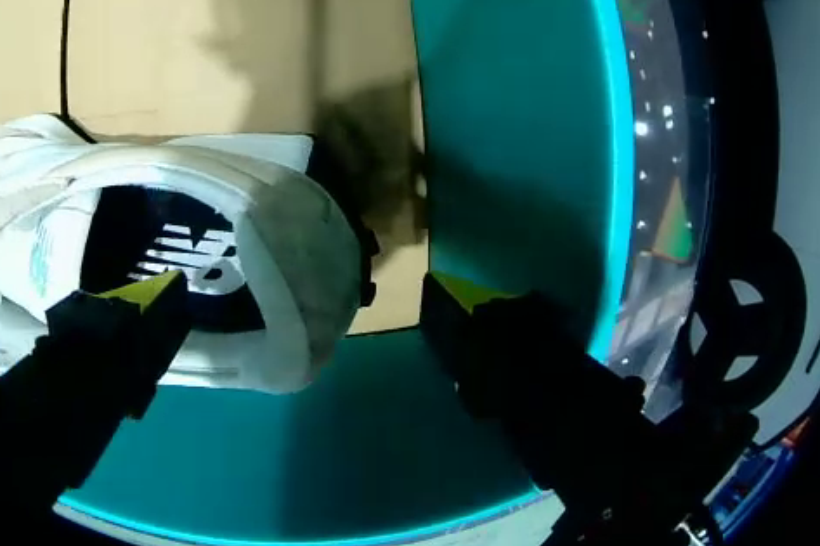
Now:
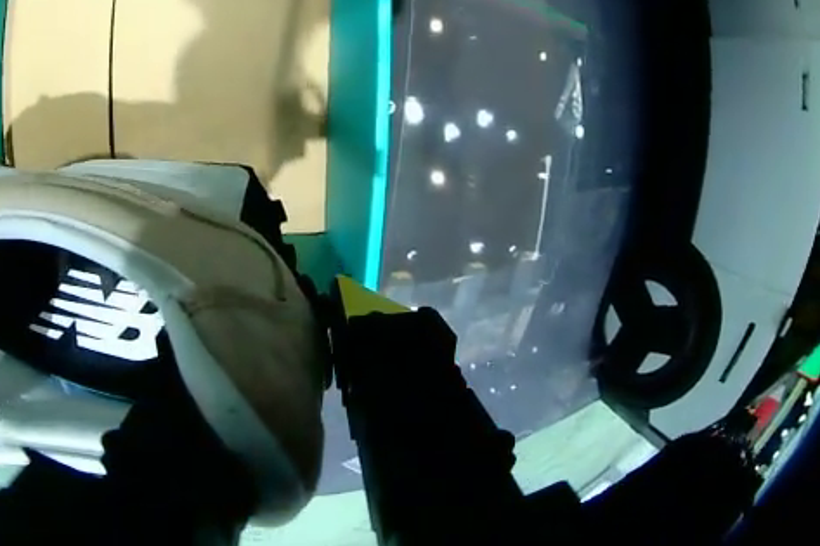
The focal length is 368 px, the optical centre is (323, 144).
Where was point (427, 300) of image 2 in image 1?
hidden
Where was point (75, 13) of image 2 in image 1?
[23, 7]
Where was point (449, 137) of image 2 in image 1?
hidden
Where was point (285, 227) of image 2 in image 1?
[355, 317]
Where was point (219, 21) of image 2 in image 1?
out of view
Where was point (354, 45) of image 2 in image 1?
out of view
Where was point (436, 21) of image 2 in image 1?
out of view
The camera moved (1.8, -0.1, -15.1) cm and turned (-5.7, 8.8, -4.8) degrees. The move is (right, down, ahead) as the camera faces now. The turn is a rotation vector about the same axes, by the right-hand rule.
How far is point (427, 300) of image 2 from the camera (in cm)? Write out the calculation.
Same point in image 1: hidden, so can't triangulate
Estimated depth ≈ 41.0 cm
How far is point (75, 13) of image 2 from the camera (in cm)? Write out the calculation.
Same point in image 1: (23, 7)
Lens distortion: too large to triangulate
Estimated depth ≈ 28.8 cm
